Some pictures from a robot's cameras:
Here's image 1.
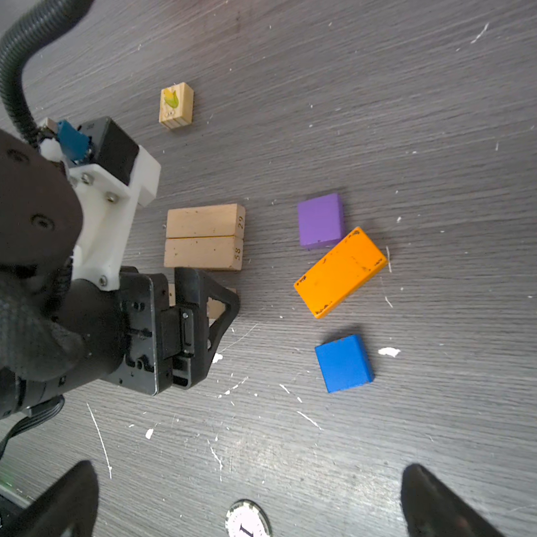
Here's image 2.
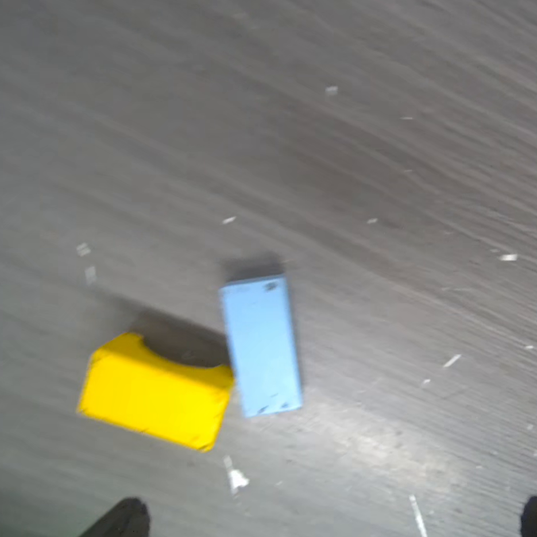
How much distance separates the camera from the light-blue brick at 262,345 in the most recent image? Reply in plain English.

The image puts the light-blue brick at 262,345 in the most recent image at a depth of 0.179 m.

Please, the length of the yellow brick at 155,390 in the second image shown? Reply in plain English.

Measured along its longest side, the yellow brick at 155,390 in the second image shown is about 0.059 m.

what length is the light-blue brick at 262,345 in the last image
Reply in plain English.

The overall length of the light-blue brick at 262,345 in the last image works out to 0.060 m.

